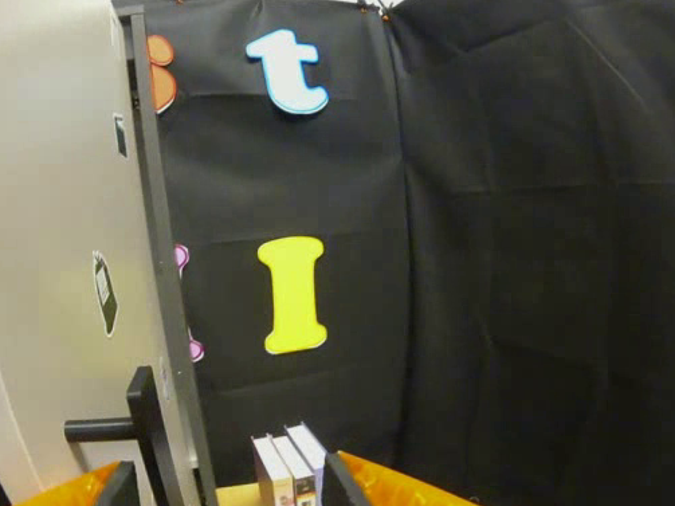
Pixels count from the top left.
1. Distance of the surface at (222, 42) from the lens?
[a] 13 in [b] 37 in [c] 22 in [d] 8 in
[b]
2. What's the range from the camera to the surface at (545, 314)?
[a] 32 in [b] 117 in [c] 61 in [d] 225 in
[a]
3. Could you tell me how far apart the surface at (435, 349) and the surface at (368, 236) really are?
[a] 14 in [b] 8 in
[a]
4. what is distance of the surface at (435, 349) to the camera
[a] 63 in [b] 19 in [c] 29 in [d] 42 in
[d]
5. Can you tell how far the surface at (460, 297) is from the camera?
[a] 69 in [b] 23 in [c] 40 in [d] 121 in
[c]
